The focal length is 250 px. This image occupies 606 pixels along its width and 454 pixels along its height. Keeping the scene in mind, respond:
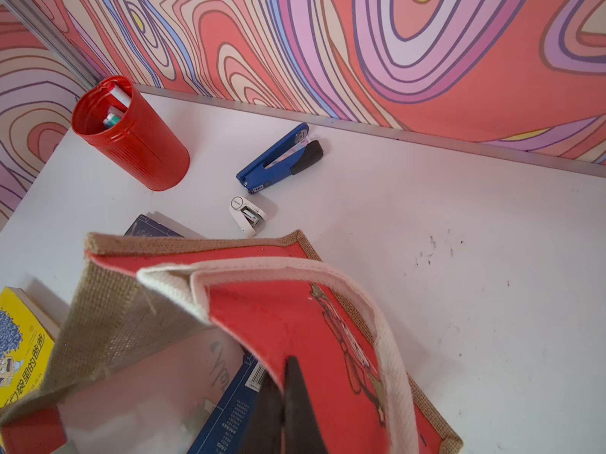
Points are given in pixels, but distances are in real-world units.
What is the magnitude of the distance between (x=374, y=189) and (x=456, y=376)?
10.40 inches

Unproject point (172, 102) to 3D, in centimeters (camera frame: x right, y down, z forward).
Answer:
(-30.0, -26.7, 56.2)

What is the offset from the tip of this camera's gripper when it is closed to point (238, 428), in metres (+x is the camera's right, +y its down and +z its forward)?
(-0.064, 0.151, 0.174)

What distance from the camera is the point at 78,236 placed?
0.468m

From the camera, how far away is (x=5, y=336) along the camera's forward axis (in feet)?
1.247

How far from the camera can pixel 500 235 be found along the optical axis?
386 mm

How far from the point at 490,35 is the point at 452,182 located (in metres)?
0.178

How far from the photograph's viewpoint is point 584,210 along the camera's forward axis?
385 mm

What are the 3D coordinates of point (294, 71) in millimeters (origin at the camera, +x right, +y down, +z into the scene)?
(-16, -262, 458)

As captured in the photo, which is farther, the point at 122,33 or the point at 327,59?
the point at 122,33

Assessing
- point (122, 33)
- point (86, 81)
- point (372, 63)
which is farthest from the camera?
point (86, 81)

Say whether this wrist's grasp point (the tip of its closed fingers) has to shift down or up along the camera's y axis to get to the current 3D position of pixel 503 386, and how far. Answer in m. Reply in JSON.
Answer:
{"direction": "down", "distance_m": 0.130}

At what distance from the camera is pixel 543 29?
0.310m

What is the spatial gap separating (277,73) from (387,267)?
0.378 metres

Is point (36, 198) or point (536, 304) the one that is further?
point (36, 198)

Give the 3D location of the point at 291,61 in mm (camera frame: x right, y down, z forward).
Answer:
(-22, -271, 444)

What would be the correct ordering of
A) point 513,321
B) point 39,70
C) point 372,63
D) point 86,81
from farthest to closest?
point 86,81 > point 39,70 > point 372,63 > point 513,321

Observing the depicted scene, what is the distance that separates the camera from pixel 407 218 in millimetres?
409

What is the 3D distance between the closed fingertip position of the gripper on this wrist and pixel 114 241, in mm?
90

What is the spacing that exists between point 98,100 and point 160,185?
153mm

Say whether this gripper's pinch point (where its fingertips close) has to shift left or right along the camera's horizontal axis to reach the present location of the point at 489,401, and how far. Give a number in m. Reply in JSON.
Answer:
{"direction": "right", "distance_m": 0.229}

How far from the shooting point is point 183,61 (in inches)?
20.18

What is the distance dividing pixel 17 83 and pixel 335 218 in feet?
2.417

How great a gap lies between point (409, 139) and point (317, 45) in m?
0.216

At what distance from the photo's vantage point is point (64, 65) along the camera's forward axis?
582mm

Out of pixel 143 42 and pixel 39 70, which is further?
pixel 39 70

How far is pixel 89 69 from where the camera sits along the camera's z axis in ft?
2.017
